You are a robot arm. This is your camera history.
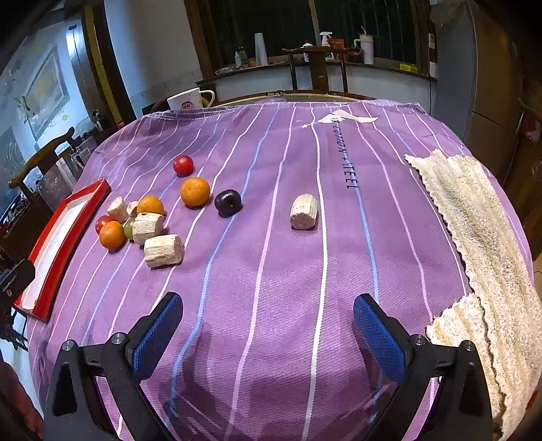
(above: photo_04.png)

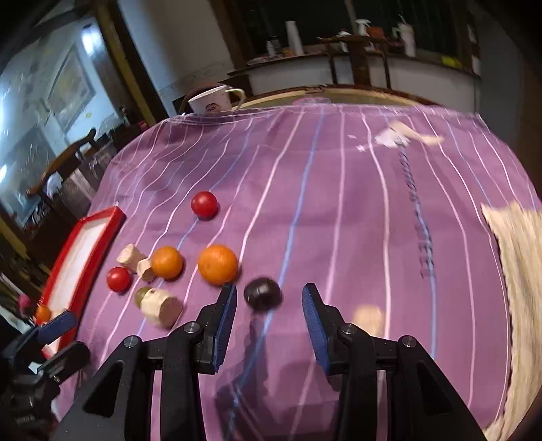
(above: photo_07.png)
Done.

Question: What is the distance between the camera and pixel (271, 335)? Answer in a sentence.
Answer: The depth is 5.6 inches.

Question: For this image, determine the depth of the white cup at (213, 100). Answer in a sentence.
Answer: It's about 16.1 inches away.

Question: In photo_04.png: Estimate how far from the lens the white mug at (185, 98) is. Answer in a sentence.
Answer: I'd say 18.0 inches.

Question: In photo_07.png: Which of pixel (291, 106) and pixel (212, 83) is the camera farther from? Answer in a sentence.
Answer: I think pixel (212, 83).

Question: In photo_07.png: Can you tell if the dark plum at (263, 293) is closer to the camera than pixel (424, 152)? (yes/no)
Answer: yes

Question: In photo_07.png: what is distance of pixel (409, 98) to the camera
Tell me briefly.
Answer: 17.6 inches or so.

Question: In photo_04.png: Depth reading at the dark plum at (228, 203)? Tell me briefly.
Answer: 8.2 inches.

